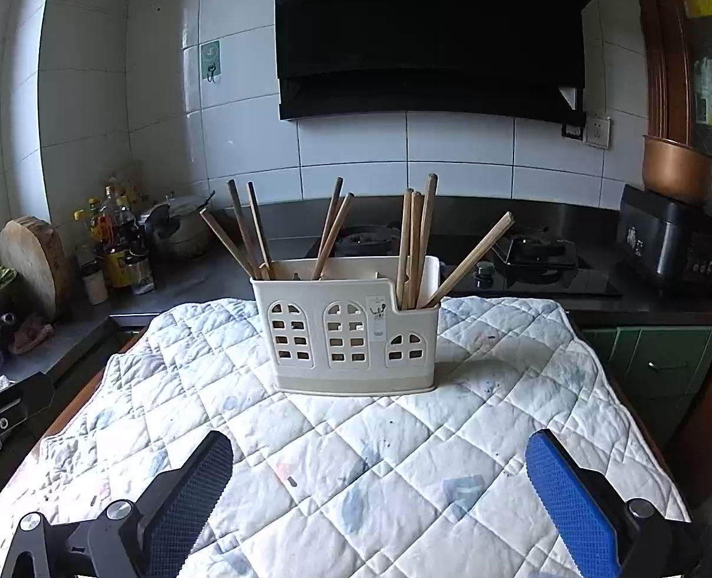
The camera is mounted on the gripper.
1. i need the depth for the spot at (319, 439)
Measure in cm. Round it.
35 centimetres
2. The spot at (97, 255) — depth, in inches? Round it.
33 inches
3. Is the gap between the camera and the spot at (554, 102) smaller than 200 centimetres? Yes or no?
yes
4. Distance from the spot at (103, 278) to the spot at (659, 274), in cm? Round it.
143 centimetres
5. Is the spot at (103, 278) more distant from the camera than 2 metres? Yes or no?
no
